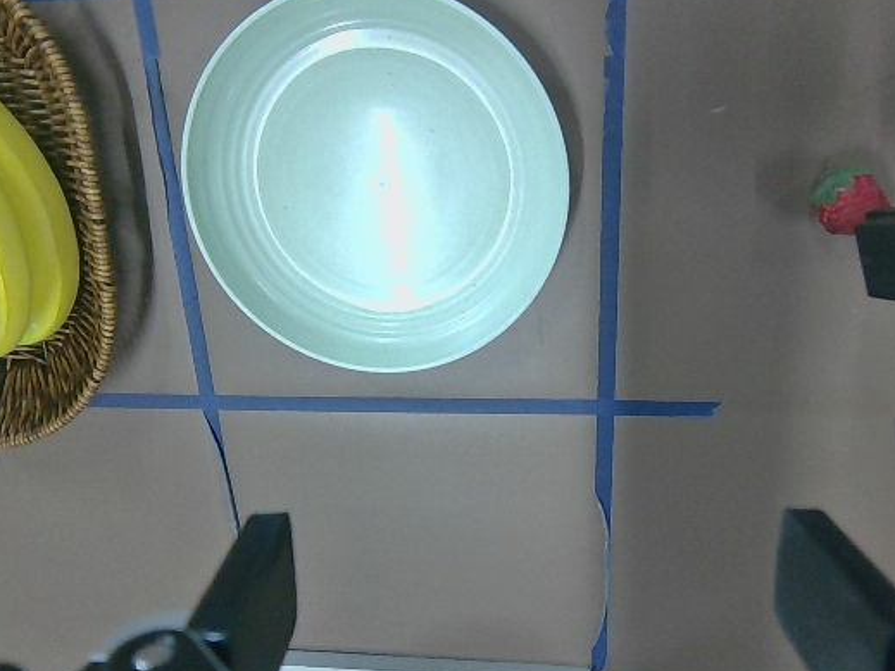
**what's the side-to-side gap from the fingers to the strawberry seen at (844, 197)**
For the fingers to line up with the strawberry seen at (844, 197), the hand should shift 0.156m right.

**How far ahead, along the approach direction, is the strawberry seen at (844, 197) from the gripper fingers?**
Along the tool axis, the strawberry seen at (844, 197) sits beyond the tool tip by 0.239m.

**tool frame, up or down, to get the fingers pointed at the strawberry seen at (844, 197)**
In gripper coordinates, the vertical direction toward the strawberry seen at (844, 197) is up.

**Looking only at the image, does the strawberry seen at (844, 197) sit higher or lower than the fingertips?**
In the image, the strawberry seen at (844, 197) appears higher than the fingertips.

